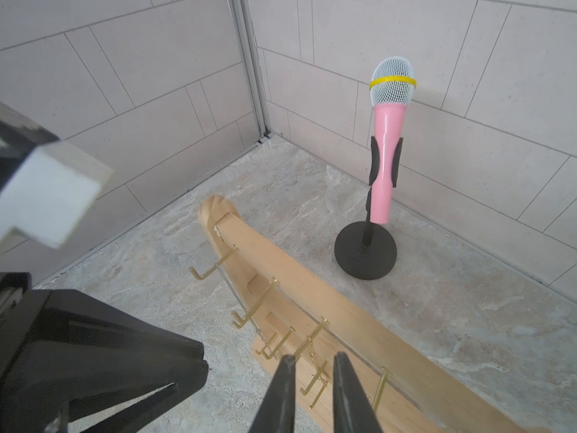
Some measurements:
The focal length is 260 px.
[request] I want to know the distance between the gripper fingertips and the pink microphone at (x=393, y=82). I need it in mm.
[reply] Approximately 277 mm.
